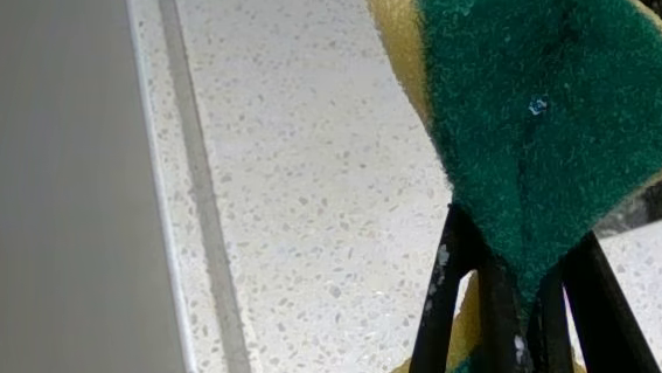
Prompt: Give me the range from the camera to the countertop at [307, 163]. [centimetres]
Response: 38.7

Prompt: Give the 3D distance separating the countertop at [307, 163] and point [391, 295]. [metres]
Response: 0.085

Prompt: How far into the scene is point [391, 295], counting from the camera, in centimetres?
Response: 34.0

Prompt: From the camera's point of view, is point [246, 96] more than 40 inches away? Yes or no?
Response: no

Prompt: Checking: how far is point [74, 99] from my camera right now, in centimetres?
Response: 33.3

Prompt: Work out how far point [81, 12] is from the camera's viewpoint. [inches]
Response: 15.0

